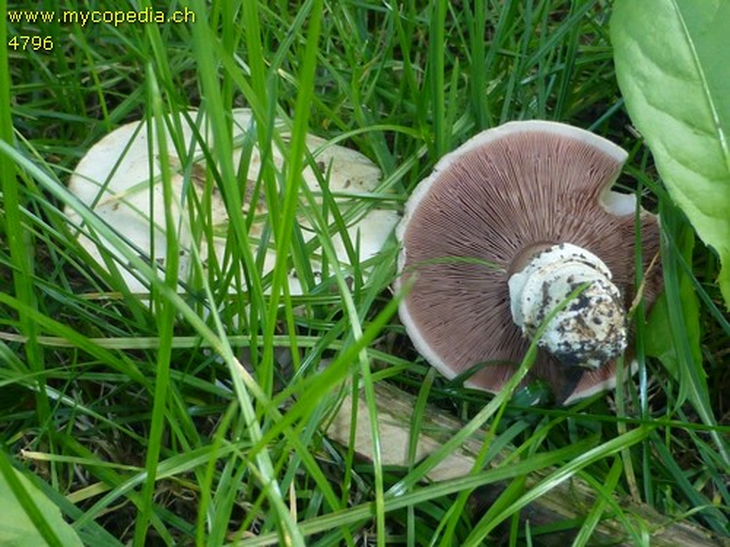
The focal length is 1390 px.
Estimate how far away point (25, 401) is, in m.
0.41
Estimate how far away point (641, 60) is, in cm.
40.9
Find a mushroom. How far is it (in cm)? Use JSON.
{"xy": [145, 196], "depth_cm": 43.9}
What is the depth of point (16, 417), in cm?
40.1
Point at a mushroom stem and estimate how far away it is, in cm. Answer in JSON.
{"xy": [580, 315], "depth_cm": 41.3}
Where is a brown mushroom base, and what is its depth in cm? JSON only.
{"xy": [504, 238], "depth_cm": 44.0}
